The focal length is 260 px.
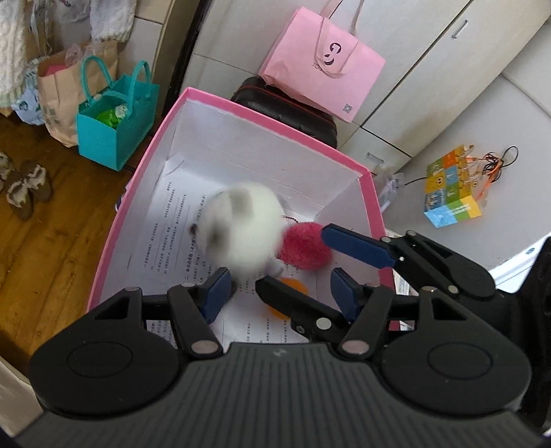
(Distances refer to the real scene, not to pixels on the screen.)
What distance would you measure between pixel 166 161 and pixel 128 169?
33.70 inches

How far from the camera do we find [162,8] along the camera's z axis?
643mm

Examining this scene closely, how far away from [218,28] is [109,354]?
34.90 inches

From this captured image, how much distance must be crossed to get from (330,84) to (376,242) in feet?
2.181

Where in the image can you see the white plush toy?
(241, 227)

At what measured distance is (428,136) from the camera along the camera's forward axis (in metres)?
0.982

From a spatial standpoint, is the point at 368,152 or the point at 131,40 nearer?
the point at 131,40

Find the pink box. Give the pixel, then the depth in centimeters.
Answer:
[120,227], 12.3 centimeters

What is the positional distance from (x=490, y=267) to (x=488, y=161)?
36.2 centimetres

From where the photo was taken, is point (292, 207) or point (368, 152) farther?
point (368, 152)

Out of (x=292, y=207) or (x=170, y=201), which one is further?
(x=292, y=207)

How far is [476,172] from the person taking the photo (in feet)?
2.269

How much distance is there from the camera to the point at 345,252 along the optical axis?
186 mm

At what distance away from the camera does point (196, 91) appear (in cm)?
19.6

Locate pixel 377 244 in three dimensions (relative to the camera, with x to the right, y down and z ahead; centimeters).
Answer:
(6.9, 2.2, 16.9)

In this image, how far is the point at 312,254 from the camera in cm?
26.7

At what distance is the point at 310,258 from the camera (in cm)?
26.7

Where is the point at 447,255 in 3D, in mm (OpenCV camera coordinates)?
(127, 32, 161)

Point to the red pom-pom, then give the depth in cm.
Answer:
[304,246], 26.6 cm

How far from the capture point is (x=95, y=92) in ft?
2.112
